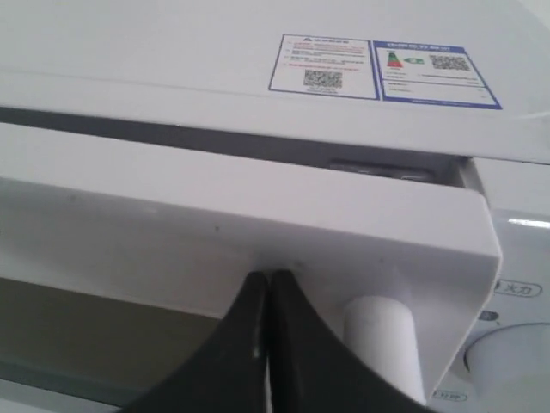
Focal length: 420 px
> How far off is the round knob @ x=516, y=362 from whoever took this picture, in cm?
approximately 14.7 cm
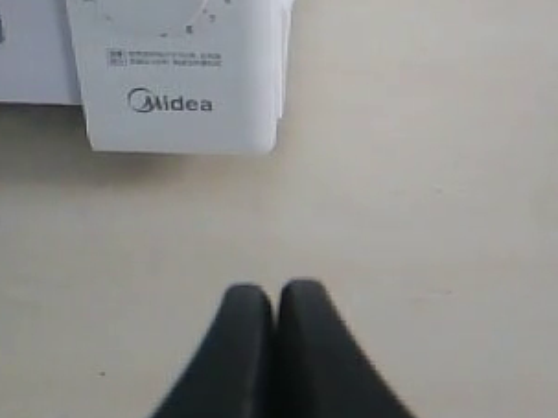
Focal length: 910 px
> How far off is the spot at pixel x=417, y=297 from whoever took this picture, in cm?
approximately 35.1 cm
